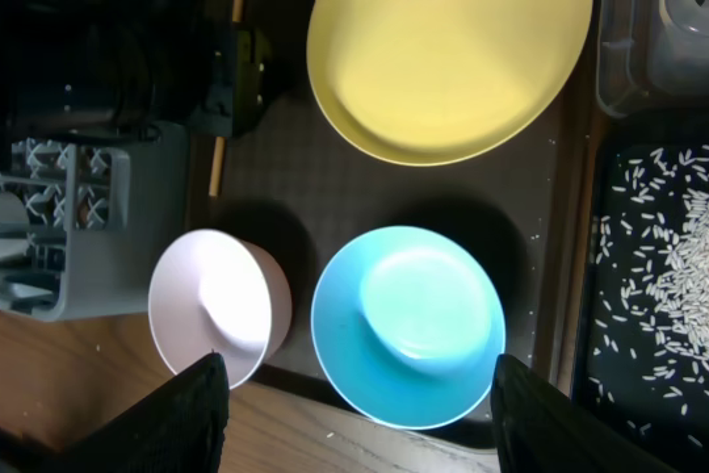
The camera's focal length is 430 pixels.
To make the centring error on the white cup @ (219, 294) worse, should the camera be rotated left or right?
right
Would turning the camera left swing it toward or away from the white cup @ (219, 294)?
toward
